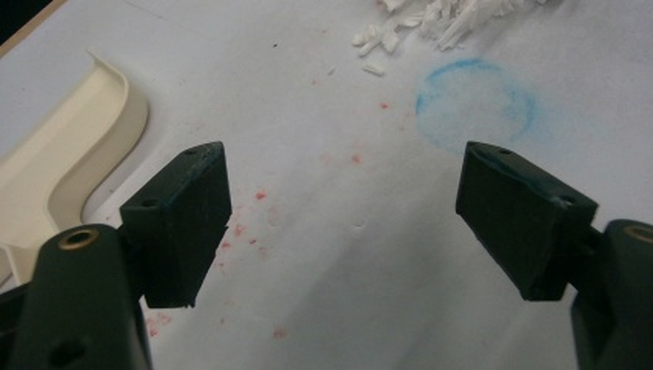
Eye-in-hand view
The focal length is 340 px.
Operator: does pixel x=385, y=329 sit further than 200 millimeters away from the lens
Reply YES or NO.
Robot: NO
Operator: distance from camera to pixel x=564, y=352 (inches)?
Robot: 3.8 inches
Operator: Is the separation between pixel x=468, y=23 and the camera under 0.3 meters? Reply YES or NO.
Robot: YES
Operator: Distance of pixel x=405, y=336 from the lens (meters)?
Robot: 0.109 meters
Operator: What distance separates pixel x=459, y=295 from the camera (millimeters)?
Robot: 110 millimeters
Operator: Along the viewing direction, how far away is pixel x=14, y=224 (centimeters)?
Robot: 19.2 centimeters
